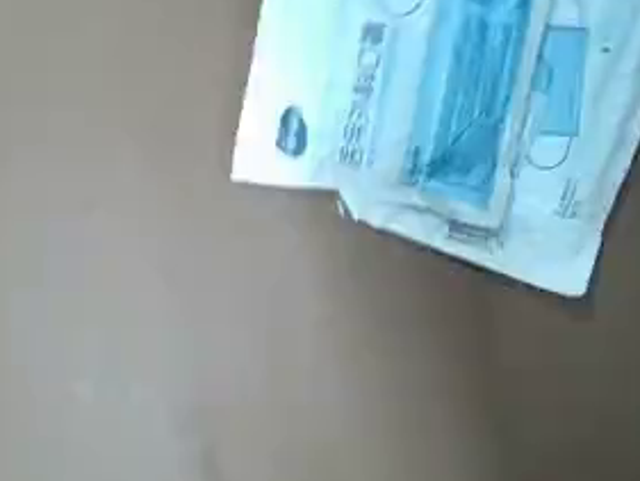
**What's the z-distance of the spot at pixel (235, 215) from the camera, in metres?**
About 0.485 metres.

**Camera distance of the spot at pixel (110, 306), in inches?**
Roughly 19.3 inches.

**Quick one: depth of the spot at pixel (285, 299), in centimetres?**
It's about 49.5 centimetres away.

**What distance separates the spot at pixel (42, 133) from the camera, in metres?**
Somewhere near 0.471 metres.

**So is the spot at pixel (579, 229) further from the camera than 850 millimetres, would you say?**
no

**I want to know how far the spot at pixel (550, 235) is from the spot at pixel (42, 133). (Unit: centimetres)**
Best guess: 28.1 centimetres.

